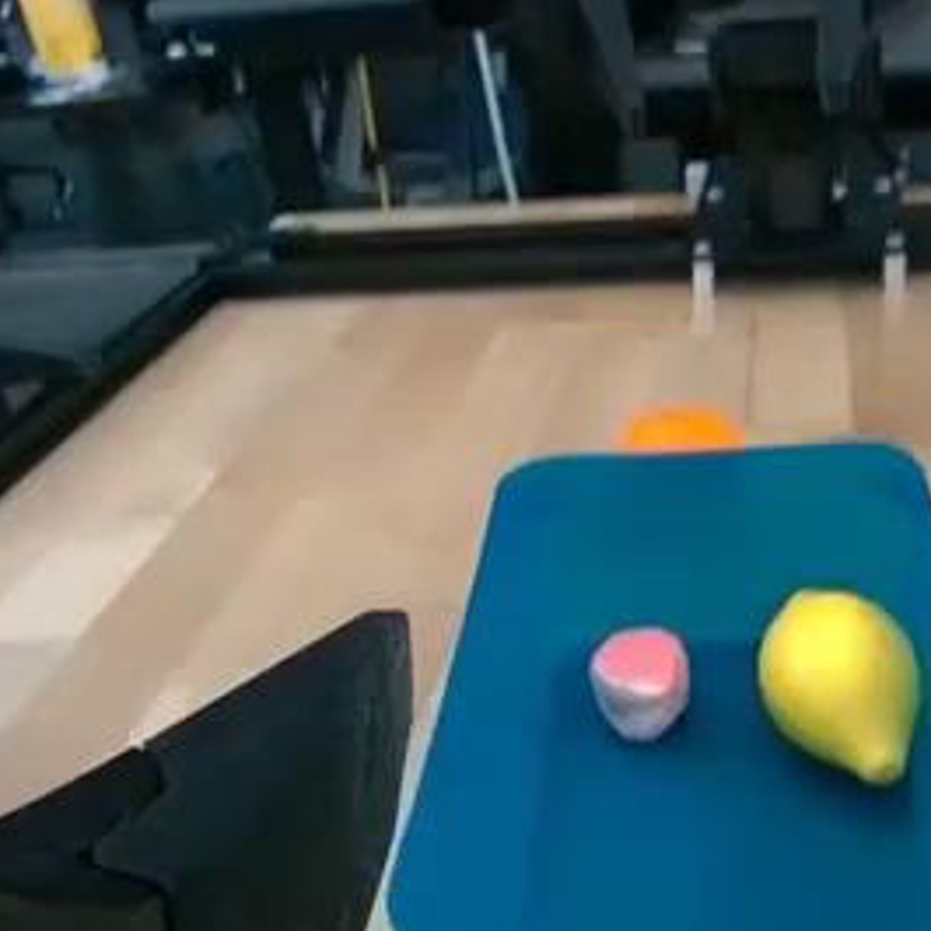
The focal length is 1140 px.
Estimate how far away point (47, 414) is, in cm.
56.1
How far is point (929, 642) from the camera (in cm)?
31.4
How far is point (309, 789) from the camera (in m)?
0.08
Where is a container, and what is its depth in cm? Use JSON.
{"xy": [698, 915], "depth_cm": 27.9}
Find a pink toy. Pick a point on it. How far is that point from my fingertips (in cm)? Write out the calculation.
Where the fingertips would meet: pixel (693, 670), depth ≈ 11.0 cm
Pink toy: pixel (642, 656), depth ≈ 32.9 cm
Ahead = object depth - fingertip depth = 32.9 - 11.0 = 21.9 cm
Right of the fingertips ≈ 0.6 cm
Down from the fingertips ≈ 3.4 cm
Straight-line distance = √(ahead² + right² + down²) = √(21.9² + 0.6² + 3.4²) = 22.2 cm
